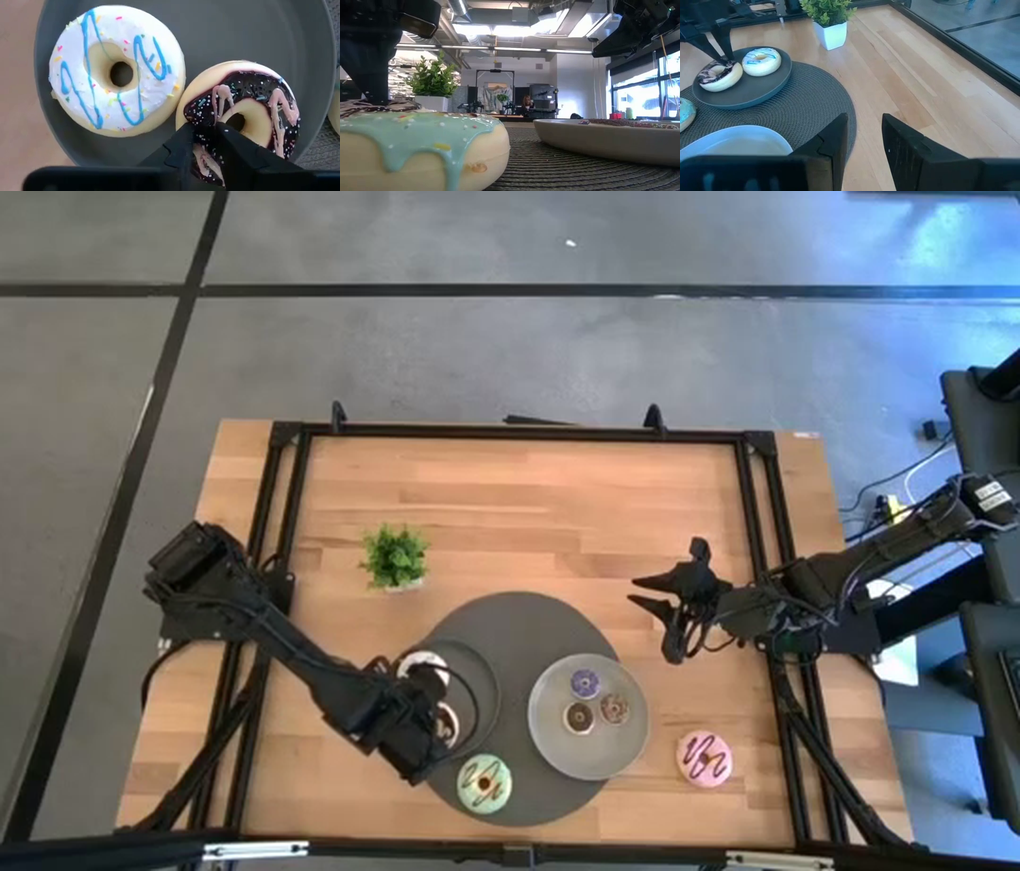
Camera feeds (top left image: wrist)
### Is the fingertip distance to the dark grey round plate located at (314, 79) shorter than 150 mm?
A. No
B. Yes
B

